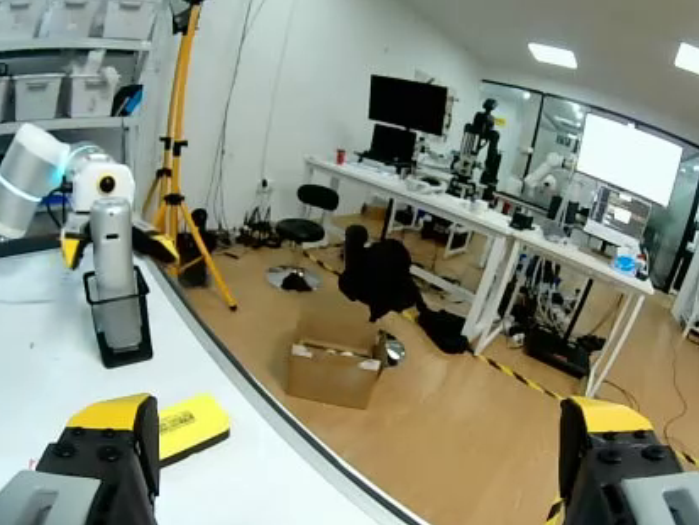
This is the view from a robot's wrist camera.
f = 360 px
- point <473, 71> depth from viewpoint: 4.8 m
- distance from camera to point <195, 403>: 0.3 m
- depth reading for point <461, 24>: 3.5 m
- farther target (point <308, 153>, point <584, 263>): point <308, 153>
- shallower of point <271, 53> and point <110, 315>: point <110, 315>
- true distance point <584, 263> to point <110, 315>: 1.7 m
